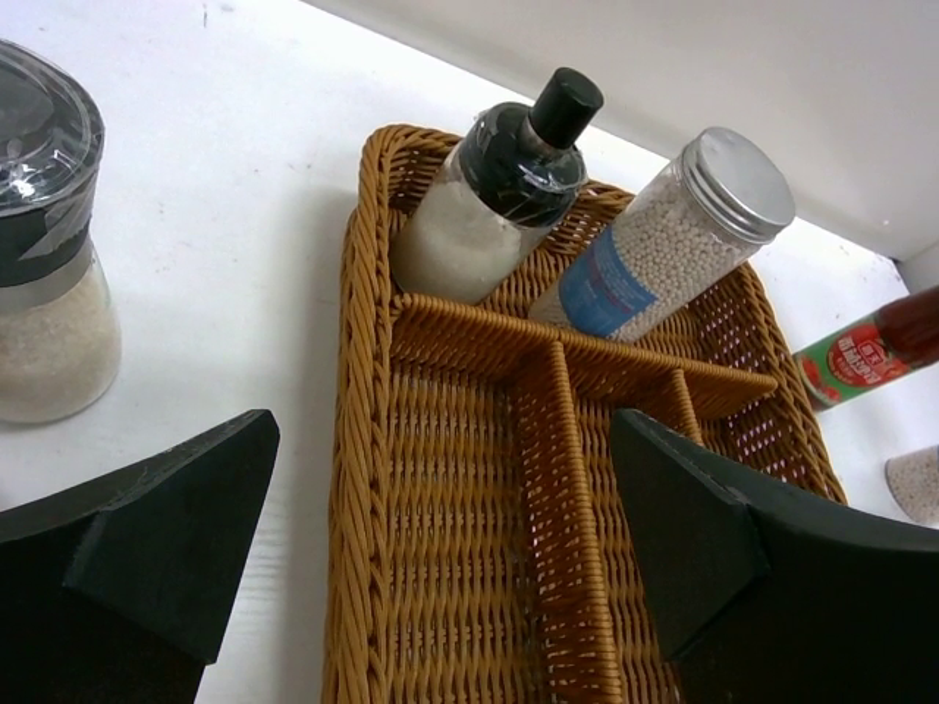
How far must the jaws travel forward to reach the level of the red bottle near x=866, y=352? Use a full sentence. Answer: The remaining forward travel before the fingers are even with the red bottle near x=866, y=352 is 190 mm.
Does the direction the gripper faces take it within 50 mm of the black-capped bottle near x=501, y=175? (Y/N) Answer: Y
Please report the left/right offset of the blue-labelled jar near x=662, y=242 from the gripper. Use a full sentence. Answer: Centering the tool tip on the blue-labelled jar near x=662, y=242 calls for a sideways translation of 101 mm to the right.
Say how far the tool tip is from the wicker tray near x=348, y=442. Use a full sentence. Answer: The distance from the fingertips to the wicker tray near x=348, y=442 is 78 mm.
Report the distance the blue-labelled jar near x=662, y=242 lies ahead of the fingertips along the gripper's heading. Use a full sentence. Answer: The approach depth from the fingertips to the blue-labelled jar near x=662, y=242 is about 131 mm.
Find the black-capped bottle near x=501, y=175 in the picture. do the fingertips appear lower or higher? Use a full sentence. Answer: In the picture, the fingertips appear lower than the black-capped bottle near x=501, y=175.
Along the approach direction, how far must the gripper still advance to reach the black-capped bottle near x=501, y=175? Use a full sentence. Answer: Along the gripper's pointing direction, the black-capped bottle near x=501, y=175 lies ahead of the fingertips by 143 mm.
